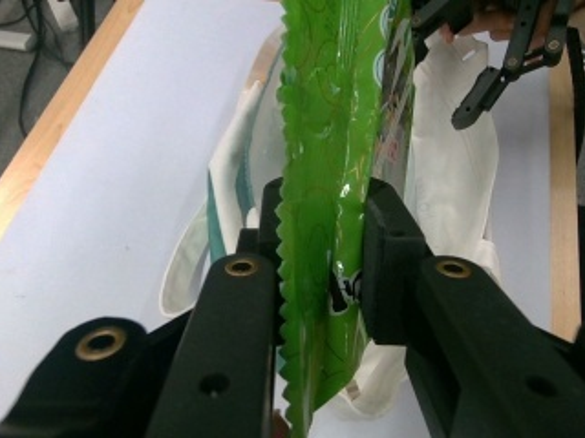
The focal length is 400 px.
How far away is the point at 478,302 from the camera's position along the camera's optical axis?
0.068 metres

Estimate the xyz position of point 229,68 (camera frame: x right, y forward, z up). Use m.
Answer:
(-0.073, 0.463, 0.176)

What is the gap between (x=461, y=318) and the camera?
63 mm

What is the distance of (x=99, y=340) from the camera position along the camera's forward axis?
0.063 meters

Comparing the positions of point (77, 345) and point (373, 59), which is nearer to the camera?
point (77, 345)

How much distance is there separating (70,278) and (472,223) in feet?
1.144

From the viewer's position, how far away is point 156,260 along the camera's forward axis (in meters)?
0.366

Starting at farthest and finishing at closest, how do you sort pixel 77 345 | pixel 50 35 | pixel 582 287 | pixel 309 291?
pixel 50 35
pixel 582 287
pixel 309 291
pixel 77 345

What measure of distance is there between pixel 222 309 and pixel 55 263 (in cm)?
37.2

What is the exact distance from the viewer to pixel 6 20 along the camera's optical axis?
1539mm

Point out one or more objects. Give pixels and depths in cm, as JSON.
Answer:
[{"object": "green snack bag", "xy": [326, 172], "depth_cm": 9.1}]

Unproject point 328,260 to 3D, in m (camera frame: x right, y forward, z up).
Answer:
(0.009, 0.096, -0.010)

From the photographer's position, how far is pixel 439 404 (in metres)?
0.069

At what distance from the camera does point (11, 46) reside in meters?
1.457

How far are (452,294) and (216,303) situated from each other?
0.041 meters

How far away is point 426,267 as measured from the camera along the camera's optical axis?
0.078m

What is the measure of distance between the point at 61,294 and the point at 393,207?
0.361 metres

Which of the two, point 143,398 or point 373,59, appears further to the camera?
point 373,59
